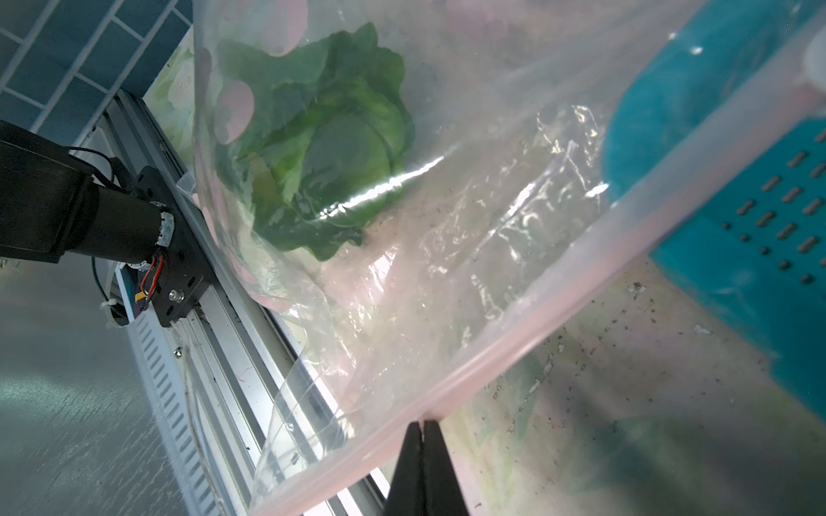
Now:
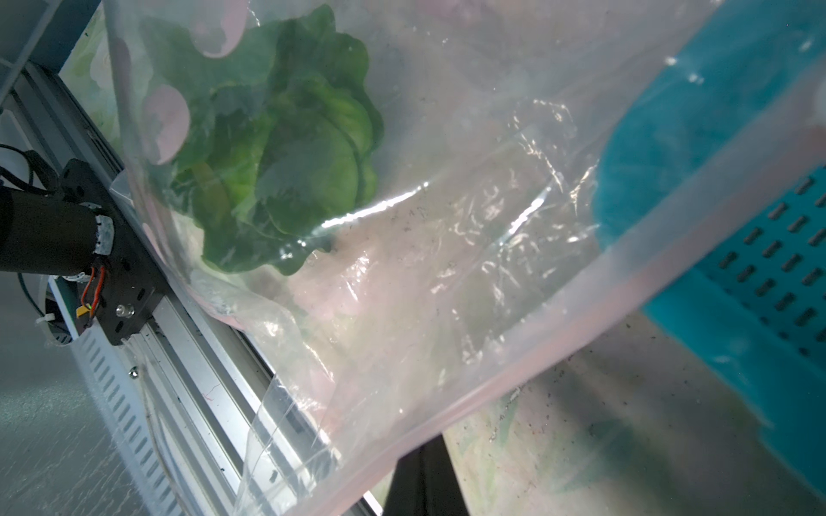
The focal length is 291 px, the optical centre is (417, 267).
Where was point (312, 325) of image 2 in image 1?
[340, 313]
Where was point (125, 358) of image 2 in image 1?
[172, 339]
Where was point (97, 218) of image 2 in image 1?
[161, 214]
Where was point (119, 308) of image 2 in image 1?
[171, 293]
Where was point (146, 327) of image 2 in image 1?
[192, 312]
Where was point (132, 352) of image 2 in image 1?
[178, 334]
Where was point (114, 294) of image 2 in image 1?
[168, 282]
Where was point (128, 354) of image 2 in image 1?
[175, 336]
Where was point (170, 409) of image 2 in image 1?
[206, 388]
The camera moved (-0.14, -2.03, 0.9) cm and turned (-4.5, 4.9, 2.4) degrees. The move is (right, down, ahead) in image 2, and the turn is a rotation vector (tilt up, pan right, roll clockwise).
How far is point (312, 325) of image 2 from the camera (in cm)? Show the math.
Same point in image 1: (340, 313)
Lens distortion: small
Corrected for the turn = (340, 313) rotated by (4.5, -4.9, -2.4) degrees = (315, 294)
Parallax in y = 294 - 325 = -31 px
Pixels from centre = 294 - 267 = 27 px
Depth = (focal length × move down - pixels from centre × move ahead) / parallax = (291 × (-2.03) - 27 × 0.9) / (-31) = (-590.73 - 24.3) / (-31) = -615.03 / (-31) = 19.8 cm
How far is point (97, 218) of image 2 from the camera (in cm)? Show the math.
Same point in image 1: (161, 214)
Lens distortion: small
Corrected for the turn = (161, 214) rotated by (4.5, -4.9, -2.4) degrees = (105, 197)
Parallax in y = 197 - 218 = -21 px
Pixels from centre = 197 - 267 = -70 px
Depth = (focal length × move down - pixels from centre × move ahead) / parallax = (291 × (-2.03) - (-70) × 0.9) / (-21) = (-590.73 - (-63)) / (-21) = -527.73 / (-21) = 25.1 cm
